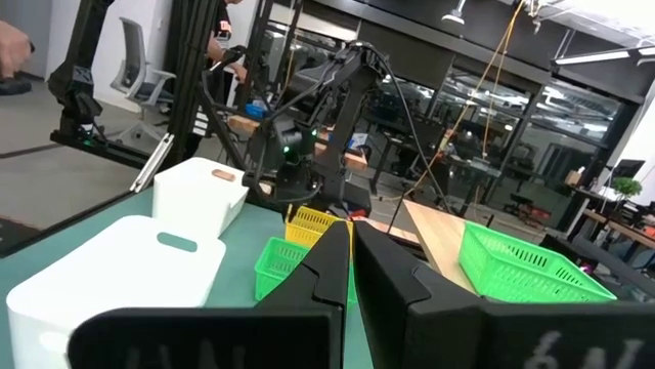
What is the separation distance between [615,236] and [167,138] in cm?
409.0

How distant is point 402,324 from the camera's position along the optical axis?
0.064 meters

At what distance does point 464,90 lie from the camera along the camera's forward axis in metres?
4.143

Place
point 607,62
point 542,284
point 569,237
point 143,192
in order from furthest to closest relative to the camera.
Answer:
point 607,62 > point 569,237 > point 143,192 > point 542,284

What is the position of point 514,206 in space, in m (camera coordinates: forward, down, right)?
(4.319, 0.296, 2.456)

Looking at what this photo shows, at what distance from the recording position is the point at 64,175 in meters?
2.341

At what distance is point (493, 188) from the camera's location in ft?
14.169

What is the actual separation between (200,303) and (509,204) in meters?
4.706

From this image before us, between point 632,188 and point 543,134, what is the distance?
4.331ft

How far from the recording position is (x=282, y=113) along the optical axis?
0.518m

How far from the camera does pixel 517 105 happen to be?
4.165m

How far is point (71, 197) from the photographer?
2121 mm

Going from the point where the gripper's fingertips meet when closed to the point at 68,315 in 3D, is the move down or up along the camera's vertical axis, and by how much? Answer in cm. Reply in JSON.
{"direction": "down", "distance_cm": 9.1}

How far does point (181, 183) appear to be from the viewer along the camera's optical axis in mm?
583

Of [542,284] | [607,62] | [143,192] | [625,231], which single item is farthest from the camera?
[607,62]

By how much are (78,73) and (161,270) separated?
0.546 meters

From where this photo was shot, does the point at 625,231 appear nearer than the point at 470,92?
Yes

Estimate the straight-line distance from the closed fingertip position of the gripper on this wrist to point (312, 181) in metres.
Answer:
0.483

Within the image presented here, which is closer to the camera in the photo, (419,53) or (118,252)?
(118,252)

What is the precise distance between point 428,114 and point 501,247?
404.3 cm

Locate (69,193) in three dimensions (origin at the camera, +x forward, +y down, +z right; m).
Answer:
(2.154, 0.062, -1.663)

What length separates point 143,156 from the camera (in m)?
0.806

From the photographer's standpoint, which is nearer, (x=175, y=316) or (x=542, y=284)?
(x=175, y=316)

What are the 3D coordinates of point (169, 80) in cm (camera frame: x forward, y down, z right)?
(343.0, -106.1, -160.2)

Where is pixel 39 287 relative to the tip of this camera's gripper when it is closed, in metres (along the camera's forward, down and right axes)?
(0.176, 0.071, -0.256)

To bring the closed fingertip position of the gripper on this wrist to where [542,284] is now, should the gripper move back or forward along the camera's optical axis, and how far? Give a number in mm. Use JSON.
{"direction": "forward", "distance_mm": 269}

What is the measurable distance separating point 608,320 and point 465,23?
4.660 m
